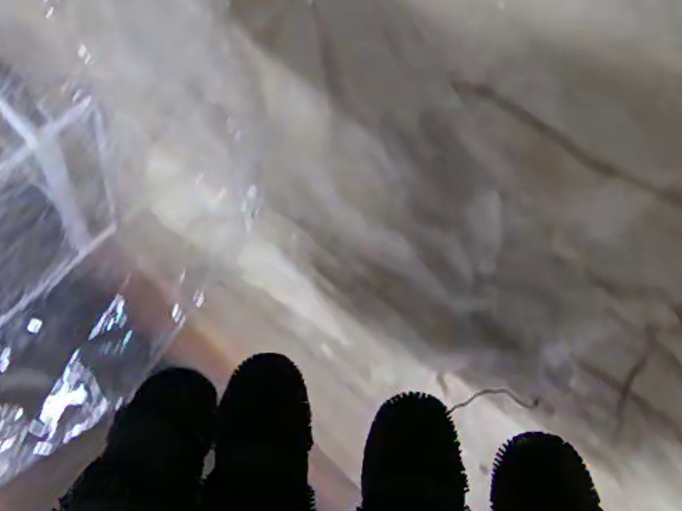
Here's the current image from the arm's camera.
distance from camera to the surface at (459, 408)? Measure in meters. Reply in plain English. From the lens, the surface at (459, 408) is about 0.216 m away.
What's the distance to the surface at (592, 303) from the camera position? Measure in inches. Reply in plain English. Seen from the camera, the surface at (592, 303) lies at a depth of 5.1 in.
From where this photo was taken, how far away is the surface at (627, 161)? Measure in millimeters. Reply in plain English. The surface at (627, 161) is at a depth of 99 mm.
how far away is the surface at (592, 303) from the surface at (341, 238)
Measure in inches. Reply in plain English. From the surface at (341, 238) to the surface at (592, 303) it is 2.8 in.
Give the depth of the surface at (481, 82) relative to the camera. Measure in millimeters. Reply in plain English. The surface at (481, 82) has a depth from the camera of 107 mm.
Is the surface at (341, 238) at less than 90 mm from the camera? Nope.
